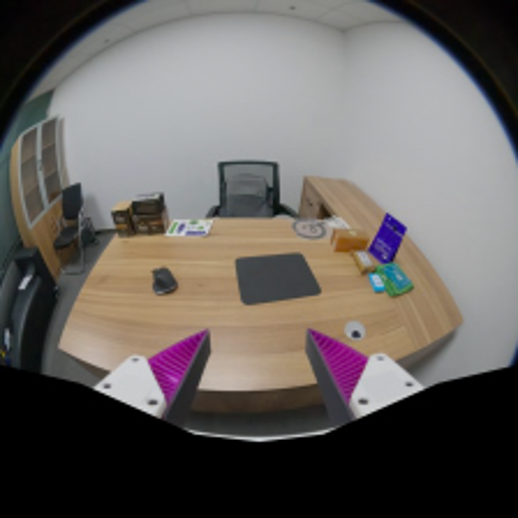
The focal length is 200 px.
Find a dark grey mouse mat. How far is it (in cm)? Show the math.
Pixel: (276, 280)
Endpoints: (240, 282), (311, 273)
Size in the image = sqrt((311 - 240)^2 + (282 - 273)^2) = 72 px
Real size: about 24.5 cm
Distance from the camera = focal length * real size / size in the image = 200 * 24.5 / 72 = 68.1 cm
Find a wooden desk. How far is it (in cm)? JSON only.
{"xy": [139, 313], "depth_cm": 50.8}
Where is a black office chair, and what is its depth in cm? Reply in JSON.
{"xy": [246, 188], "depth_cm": 124.2}
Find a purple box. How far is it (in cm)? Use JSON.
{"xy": [387, 234], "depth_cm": 71.8}
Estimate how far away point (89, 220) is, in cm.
176.0
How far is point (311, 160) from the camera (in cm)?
181.0
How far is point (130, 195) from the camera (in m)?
1.85
